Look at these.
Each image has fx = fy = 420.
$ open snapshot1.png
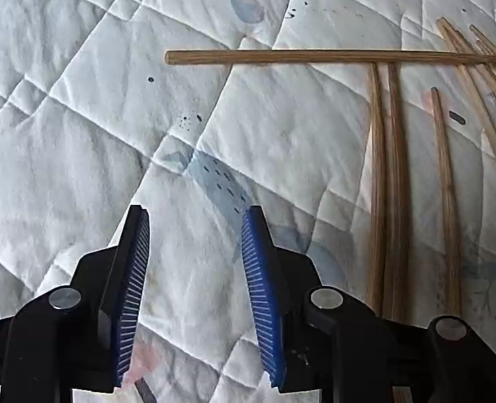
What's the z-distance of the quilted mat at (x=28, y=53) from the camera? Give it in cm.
18.7cm.

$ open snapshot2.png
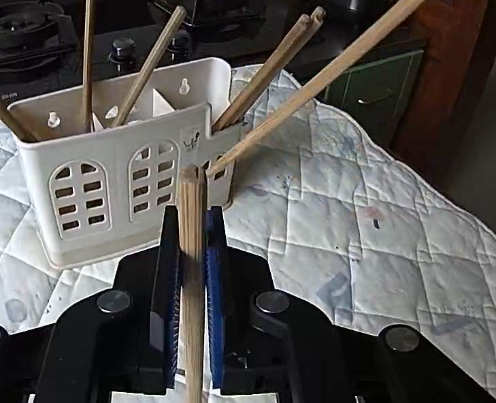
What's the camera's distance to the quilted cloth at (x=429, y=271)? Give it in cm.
40.6cm.

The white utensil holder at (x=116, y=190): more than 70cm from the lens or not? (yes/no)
No.

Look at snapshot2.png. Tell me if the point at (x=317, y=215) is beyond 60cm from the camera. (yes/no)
No.

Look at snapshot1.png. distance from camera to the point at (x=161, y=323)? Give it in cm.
15.8cm.

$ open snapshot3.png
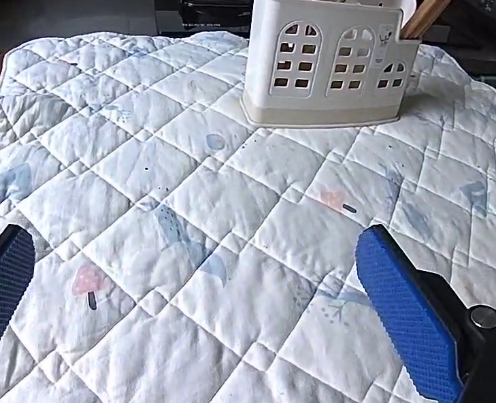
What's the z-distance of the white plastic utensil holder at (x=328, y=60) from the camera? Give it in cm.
40.2cm.

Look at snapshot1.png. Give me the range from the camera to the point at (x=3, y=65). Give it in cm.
18.1cm.

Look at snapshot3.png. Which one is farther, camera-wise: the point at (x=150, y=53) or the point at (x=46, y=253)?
The point at (x=150, y=53).

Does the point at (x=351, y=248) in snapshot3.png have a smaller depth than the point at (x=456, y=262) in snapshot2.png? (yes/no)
Yes.

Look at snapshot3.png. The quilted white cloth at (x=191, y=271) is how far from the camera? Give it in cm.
29.5cm.

